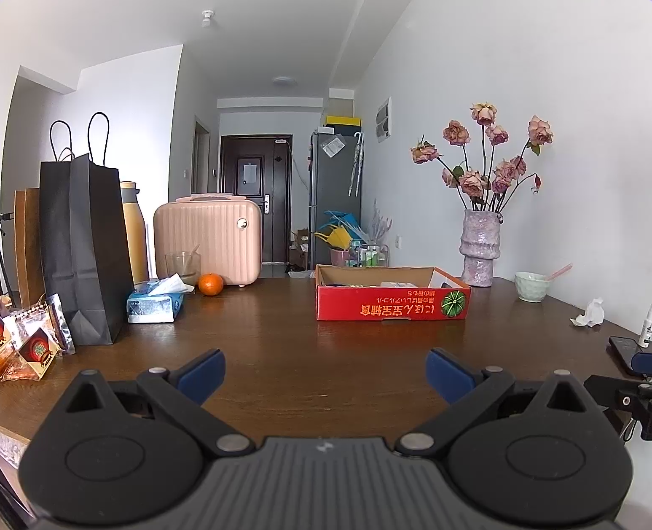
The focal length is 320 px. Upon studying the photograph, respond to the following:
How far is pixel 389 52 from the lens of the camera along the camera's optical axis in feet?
7.37

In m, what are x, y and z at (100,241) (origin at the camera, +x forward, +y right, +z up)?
(0.443, -0.389, 0.044)

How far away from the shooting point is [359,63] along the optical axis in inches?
114.90

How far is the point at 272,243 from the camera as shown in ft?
16.72

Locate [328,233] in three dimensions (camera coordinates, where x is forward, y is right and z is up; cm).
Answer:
(329.1, 2.6, 32.6)

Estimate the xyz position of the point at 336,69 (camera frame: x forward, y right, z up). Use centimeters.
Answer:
(315.2, 11.6, 226.5)

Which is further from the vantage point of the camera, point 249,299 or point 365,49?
point 365,49

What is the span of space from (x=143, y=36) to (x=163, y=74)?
0.51 meters

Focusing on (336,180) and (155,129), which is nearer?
(155,129)

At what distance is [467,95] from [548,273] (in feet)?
3.04

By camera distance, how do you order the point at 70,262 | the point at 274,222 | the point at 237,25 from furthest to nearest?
the point at 274,222, the point at 237,25, the point at 70,262

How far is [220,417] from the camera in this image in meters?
0.30

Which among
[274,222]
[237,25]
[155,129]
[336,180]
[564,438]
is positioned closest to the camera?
[564,438]

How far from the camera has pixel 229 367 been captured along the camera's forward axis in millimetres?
418

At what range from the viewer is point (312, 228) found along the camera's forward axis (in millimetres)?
3454

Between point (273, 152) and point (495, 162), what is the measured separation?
4301 mm

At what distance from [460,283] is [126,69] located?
11.929 ft

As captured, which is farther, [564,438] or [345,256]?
[345,256]

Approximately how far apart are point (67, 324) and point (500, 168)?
1.08 m

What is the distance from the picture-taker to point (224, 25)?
2170 millimetres

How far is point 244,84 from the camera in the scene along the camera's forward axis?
12.303ft

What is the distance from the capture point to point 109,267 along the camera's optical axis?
1.571 feet

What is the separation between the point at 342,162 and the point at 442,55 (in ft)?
6.53
